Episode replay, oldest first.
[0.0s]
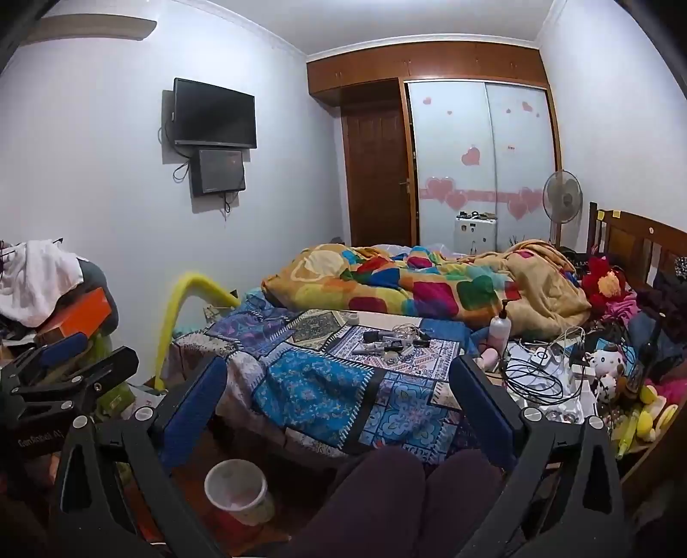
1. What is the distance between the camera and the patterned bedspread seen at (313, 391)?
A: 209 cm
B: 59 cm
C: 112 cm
B
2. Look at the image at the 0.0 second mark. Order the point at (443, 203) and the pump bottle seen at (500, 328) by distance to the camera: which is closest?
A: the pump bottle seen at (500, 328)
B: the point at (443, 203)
A
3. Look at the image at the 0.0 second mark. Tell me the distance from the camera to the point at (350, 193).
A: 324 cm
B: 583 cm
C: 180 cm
A
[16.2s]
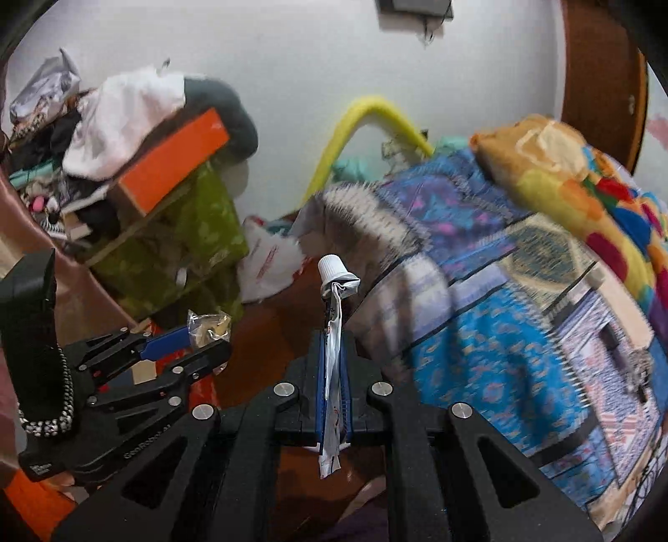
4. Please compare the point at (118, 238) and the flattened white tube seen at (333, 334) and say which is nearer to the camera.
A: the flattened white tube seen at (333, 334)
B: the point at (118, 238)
A
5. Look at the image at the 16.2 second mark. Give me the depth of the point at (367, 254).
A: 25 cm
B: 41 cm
B
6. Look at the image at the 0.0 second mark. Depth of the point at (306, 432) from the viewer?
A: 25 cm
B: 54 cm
B
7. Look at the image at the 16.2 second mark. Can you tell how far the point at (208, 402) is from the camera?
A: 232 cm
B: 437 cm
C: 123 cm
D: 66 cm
D
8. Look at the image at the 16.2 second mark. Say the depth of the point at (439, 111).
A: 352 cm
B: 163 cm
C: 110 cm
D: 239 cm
C
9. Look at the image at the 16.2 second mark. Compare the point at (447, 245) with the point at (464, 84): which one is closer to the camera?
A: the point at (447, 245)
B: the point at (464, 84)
A
